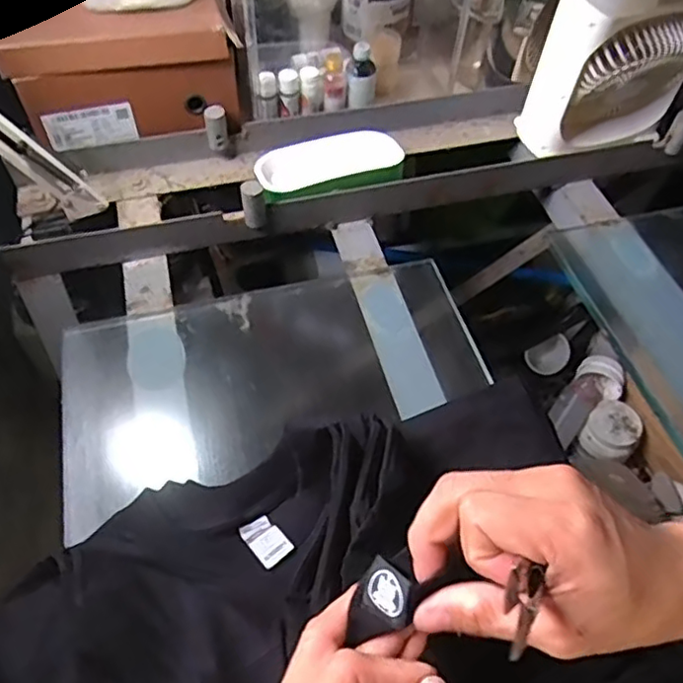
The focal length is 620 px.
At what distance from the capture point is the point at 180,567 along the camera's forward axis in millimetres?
467

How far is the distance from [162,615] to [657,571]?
1.072 ft

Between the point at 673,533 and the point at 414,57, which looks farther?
the point at 414,57

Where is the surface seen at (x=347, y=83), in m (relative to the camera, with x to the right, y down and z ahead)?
(0.008, -0.338, 0.813)

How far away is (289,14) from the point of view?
2.787 ft

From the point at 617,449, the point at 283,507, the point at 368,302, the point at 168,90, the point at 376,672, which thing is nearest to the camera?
the point at 376,672

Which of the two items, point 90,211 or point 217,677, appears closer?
point 217,677

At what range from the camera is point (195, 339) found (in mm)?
646

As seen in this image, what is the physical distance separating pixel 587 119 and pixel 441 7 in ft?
0.841

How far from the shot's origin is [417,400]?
612 mm

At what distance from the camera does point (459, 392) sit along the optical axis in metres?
0.622

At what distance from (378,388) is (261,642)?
0.267m

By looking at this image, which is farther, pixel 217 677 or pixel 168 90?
pixel 168 90

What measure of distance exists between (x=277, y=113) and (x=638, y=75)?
45.5 centimetres

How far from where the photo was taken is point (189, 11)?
0.736 metres

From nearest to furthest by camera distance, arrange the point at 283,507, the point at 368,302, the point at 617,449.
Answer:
1. the point at 283,507
2. the point at 368,302
3. the point at 617,449

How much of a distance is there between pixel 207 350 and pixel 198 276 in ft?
3.516

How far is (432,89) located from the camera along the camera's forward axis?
2.925 feet

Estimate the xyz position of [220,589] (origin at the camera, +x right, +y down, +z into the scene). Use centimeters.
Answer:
(-9.0, 18.4, 46.0)

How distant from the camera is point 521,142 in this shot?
861mm

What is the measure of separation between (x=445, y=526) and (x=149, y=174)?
2.203 feet

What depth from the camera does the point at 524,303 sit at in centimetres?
151.7

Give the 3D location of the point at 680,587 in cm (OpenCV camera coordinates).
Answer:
(14.7, 10.7, 26.9)
